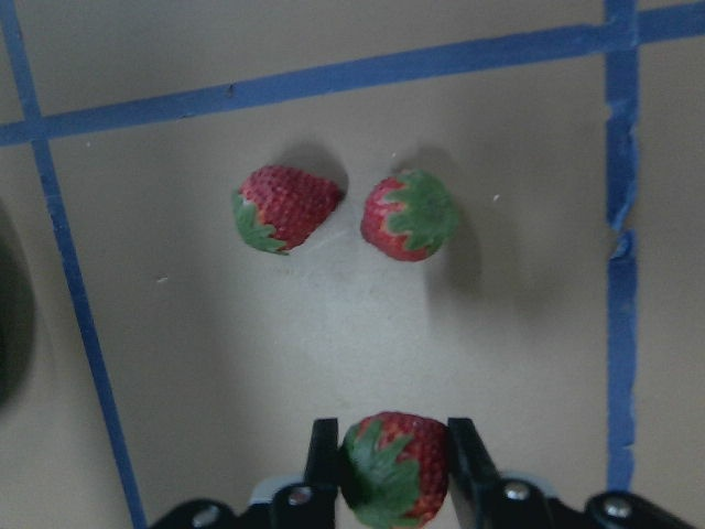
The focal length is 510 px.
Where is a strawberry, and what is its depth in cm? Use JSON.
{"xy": [410, 217], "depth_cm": 16.3}
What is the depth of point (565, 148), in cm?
17.3
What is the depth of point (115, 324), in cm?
24.7
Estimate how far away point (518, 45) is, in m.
0.169
